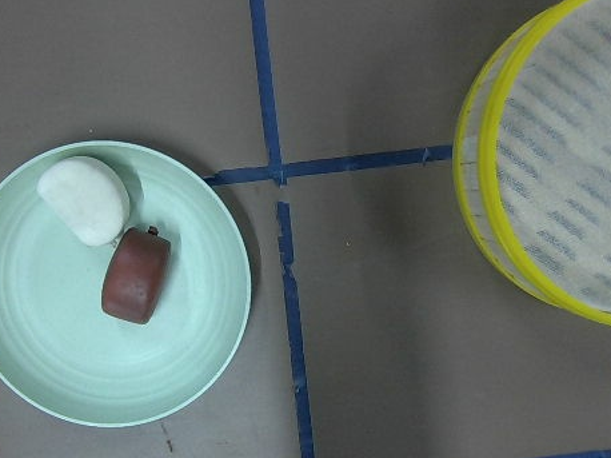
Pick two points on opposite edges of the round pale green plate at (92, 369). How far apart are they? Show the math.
True size: about 19.8 cm
Opposite edges: (106, 142), (106, 425)
Size in the image = 425 - 142 = 283 px
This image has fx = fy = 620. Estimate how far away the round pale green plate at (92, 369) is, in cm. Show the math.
Distance = focal length * true size / size in the image = 620 * 19.8 / 283 = 43.4 cm
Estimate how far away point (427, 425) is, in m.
0.474
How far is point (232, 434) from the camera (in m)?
0.474
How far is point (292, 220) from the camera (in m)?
0.451
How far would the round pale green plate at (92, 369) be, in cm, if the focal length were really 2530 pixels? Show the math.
Distance = focal length * true size / size in the image = 2530 * 19.8 / 283 = 177.0 cm
